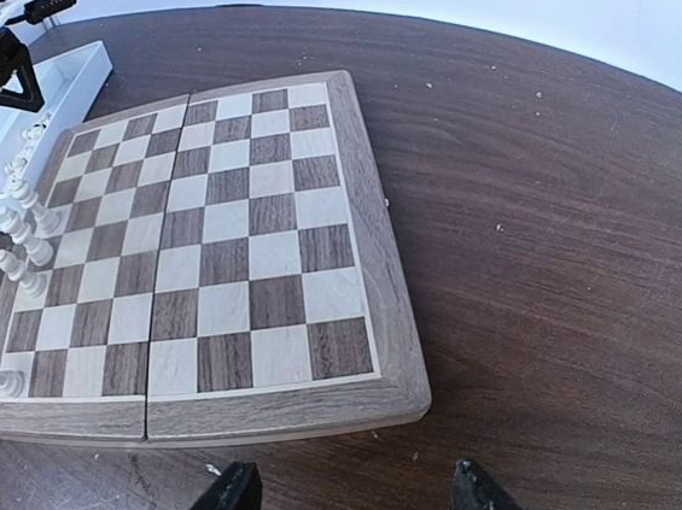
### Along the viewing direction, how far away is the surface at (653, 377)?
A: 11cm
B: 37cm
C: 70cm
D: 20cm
D

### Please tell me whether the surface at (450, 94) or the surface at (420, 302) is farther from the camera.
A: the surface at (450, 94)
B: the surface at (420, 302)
A

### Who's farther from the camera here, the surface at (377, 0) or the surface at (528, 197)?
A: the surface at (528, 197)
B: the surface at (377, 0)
B

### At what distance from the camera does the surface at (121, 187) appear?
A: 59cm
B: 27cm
B

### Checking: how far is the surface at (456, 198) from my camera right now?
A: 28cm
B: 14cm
A

